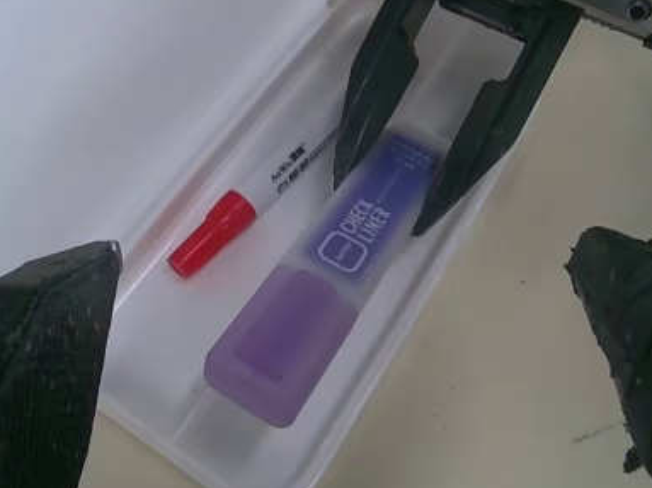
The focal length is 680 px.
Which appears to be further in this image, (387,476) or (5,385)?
(387,476)

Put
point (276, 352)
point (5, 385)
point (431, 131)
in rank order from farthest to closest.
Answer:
point (431, 131) → point (276, 352) → point (5, 385)

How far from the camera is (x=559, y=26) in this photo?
0.625ft

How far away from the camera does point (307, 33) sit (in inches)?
10.22

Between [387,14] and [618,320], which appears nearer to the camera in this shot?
[618,320]

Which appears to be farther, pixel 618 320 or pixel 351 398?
pixel 351 398

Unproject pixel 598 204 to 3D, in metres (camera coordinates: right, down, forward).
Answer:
(0.097, -0.014, 0.244)

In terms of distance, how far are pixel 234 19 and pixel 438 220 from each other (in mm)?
101

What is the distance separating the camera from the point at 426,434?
0.686 feet

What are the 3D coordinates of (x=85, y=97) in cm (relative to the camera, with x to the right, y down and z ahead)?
(-7.3, -4.5, 19.9)

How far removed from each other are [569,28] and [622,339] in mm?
129

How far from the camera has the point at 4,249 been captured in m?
0.19

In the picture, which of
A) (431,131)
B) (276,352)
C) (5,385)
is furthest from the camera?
(431,131)

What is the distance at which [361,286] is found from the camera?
8.09 inches

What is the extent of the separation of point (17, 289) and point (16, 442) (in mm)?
18

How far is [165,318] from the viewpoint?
0.707 ft

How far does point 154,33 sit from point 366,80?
0.07m

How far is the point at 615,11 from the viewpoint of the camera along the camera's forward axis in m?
0.18

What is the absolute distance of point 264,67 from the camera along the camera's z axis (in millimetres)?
248

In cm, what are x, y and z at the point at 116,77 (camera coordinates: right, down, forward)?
(-6.6, -5.2, 20.5)

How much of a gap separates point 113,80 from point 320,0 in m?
0.10

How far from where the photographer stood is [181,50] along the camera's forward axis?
0.722 feet

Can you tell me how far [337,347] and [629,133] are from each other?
145 mm
